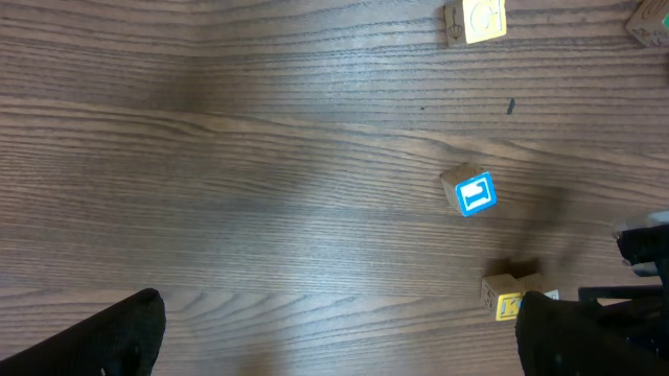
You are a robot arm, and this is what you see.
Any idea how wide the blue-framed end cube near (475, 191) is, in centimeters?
roughly 3 centimeters
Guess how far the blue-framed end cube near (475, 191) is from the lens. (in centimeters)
The depth is 27 centimeters.
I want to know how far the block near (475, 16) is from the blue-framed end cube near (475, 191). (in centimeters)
Somewhere around 13 centimeters.
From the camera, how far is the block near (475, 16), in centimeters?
About 23 centimeters from the camera.
